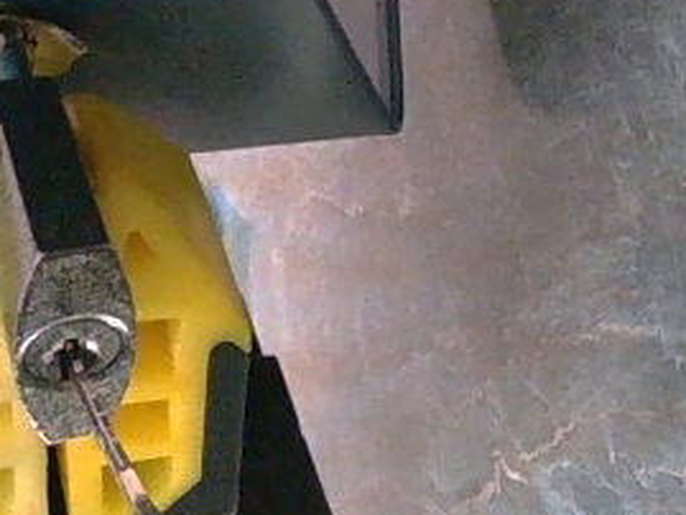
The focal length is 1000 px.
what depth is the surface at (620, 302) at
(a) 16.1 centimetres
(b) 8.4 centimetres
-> a
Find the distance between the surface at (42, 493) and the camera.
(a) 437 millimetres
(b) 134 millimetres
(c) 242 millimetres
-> b
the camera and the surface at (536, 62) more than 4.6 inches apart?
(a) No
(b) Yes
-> b
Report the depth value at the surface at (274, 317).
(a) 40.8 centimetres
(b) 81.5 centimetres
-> a
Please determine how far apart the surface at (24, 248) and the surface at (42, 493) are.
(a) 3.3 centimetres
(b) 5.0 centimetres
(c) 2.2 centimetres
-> b
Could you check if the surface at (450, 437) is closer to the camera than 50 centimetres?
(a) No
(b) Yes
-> b
